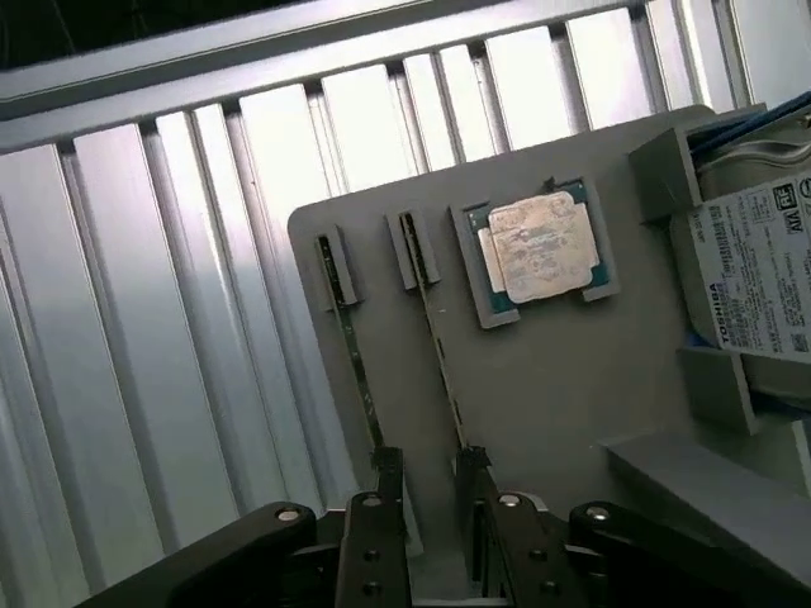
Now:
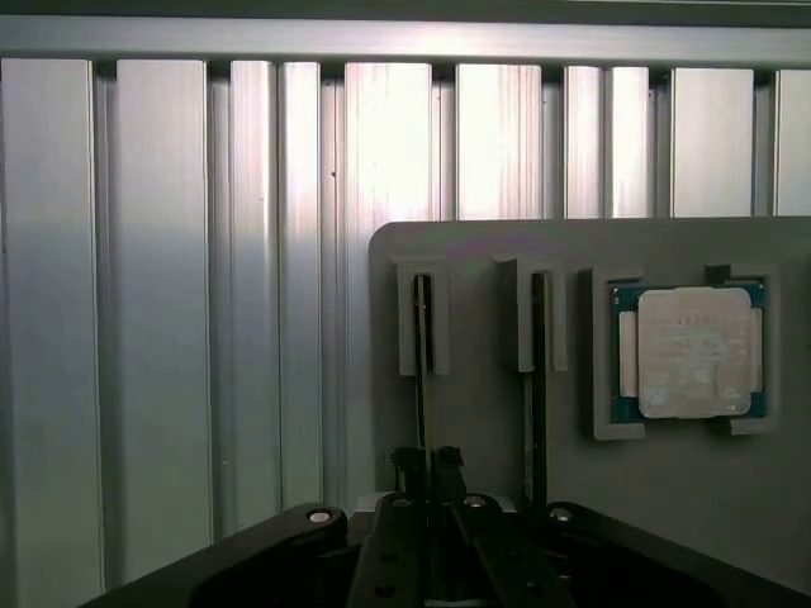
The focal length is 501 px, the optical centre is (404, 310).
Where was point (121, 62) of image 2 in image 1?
[76, 139]
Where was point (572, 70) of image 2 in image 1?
[408, 61]
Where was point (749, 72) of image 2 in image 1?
[544, 28]
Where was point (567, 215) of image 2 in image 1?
[431, 170]
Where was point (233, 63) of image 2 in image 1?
[157, 119]
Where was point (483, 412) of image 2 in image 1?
[401, 330]
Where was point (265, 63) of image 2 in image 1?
[181, 113]
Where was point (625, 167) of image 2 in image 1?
[467, 123]
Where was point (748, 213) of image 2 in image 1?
[569, 134]
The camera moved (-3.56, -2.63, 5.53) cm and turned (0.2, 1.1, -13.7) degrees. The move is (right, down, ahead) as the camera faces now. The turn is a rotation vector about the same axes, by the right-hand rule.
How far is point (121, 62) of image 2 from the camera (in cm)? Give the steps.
In image 1: (76, 139)
Lens distortion: small
Corrected for the turn = (76, 139) rotated by (-0.2, -1.1, 13.7) degrees = (113, 64)
Parallax in x = 113 − 121 = -8 px, too small to triangulate
Depth ≈ 17.3 cm
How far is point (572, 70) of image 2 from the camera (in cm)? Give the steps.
In image 1: (408, 61)
Lens distortion: small
Corrected for the turn = (408, 61) rotated by (-0.2, -1.1, 13.7) degrees = (457, 70)
Parallax in x = 457 − 572 = -115 px
Pixels from centre = 457 − 404 = 53 px
Depth = (focal length × move right − pixels from centre × move ahead) / parallax = (501 × (-3.56) − 53 × 5.53) / (-115) = (-1783.56 − 293.09) / (-115) = -2076.65 / (-115) = 18.1 cm
